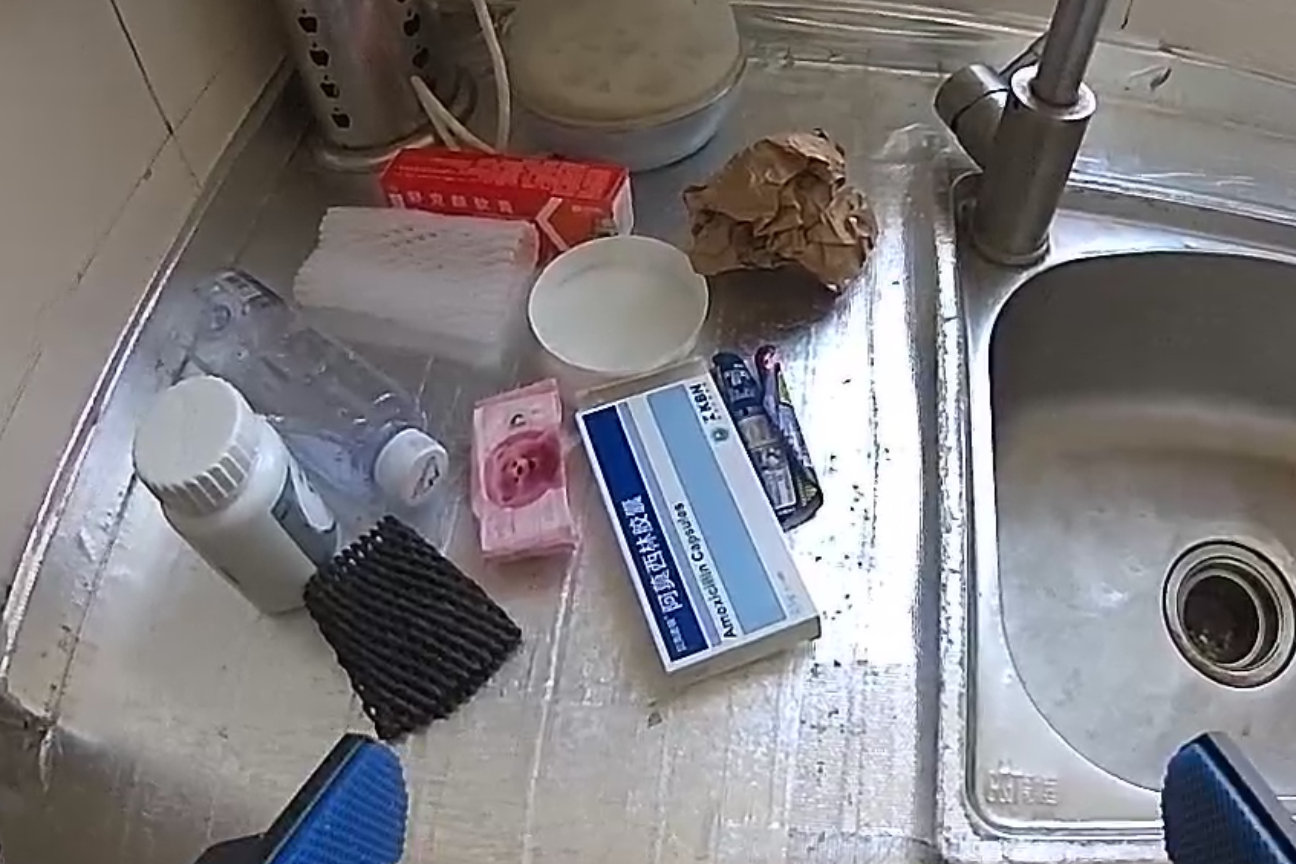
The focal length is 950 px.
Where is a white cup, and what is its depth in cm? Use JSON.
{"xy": [621, 306], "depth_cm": 46.2}
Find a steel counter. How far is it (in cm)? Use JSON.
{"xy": [637, 846], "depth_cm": 34.7}
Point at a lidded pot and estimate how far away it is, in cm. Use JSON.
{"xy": [621, 58], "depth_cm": 46.2}
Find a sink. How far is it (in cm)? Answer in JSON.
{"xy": [1279, 525], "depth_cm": 63.5}
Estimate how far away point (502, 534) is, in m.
0.39
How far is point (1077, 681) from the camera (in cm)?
57.5
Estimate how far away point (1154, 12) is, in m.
0.53
